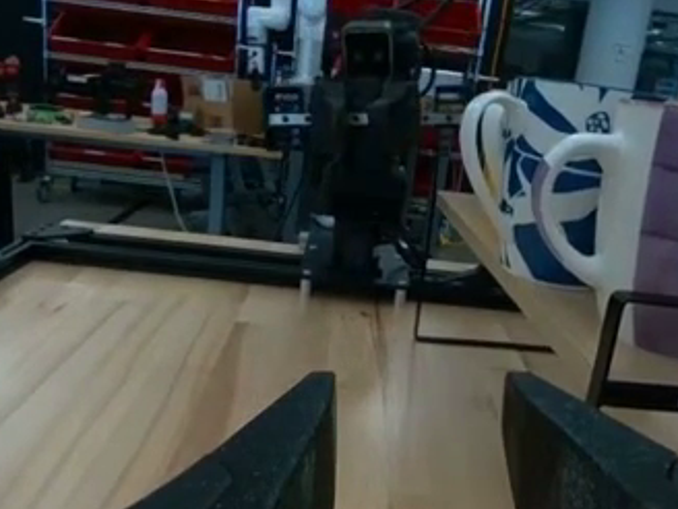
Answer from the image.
To get the tool pointing straight at the blue-patterned mug seen at (519,121), which way do I go and by how much (millimetres)? Leave out the unit. Use signs: + is left and down. (-68, -20)
Compute the distance along the gripper's forward axis from the finger tips to the handle seen at (583,143). Use millimetres. Leave out the unit. 190
What is the projected distance from the fingertips to the blue-patterned mug seen at (519,121) along the approach direction (millimetres)? Leave out the unit. 270
The handle seen at (583,143): lateral and vertical shift needed to align the TCP (millimetres)? Leave out the unit. Positive means left and down. (-79, -18)
